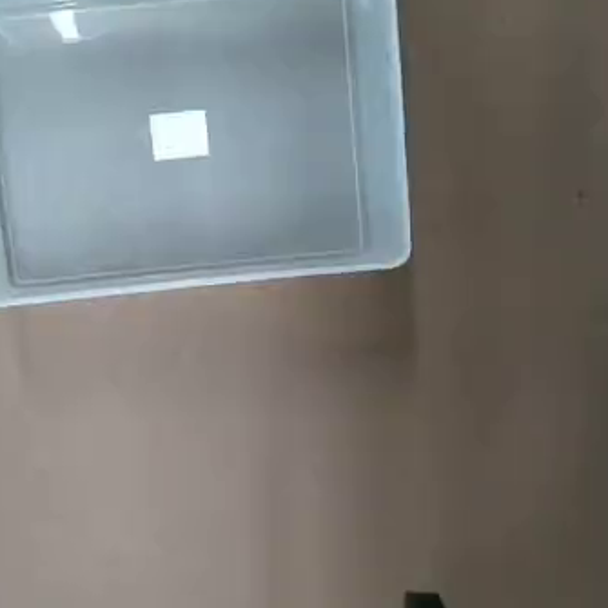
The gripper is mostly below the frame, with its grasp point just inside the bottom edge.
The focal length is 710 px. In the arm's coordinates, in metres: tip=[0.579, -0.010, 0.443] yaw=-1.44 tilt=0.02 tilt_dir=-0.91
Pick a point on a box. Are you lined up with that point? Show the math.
Box: at (162, 284)
Where the gripper would land: (228, 374)
Offset right in the image ~ -0.045 m
Offset up in the image ~ 0.075 m
Image right, in the arm's axes = (cos(yaw), sin(yaw)) = (cos(-1.44), sin(-1.44)) = (0.130, -0.991)
Image up, in the arm's axes = (-sin(yaw), cos(yaw)) = (0.991, 0.130)
Move = offset right * image right + offset up * image up = -0.045 * (0.130, -0.991) + 0.075 * (0.991, 0.130) = (0.068, 0.054) m
New position = tip + move = (0.579, -0.010) + (0.068, 0.054) = (0.647, 0.044) m
Length of the move = sqrt(0.068**2 + 0.054**2) = 0.087 m
Lined up (within 0.02 m)? 0.087 >= 0.02, so no
